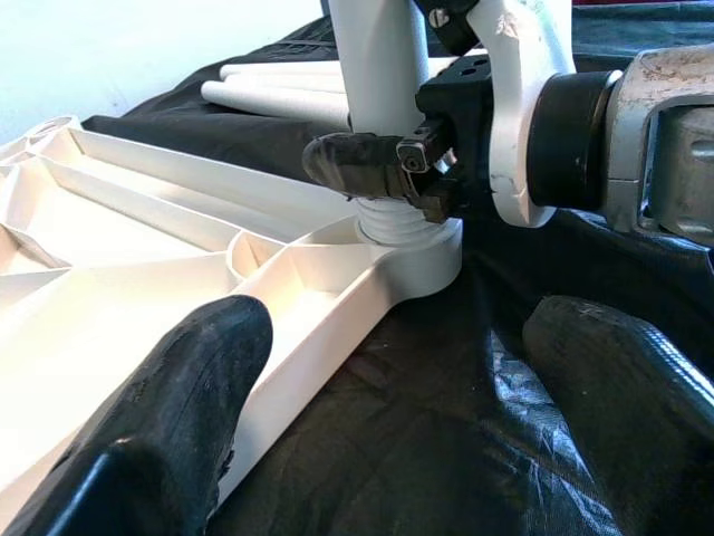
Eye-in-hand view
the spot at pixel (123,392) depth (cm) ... 6.4
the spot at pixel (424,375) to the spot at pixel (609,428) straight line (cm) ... 11.1
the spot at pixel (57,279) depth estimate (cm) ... 25.5
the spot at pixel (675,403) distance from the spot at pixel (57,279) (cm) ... 29.2
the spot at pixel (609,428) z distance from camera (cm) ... 7.3
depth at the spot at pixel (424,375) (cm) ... 18.2
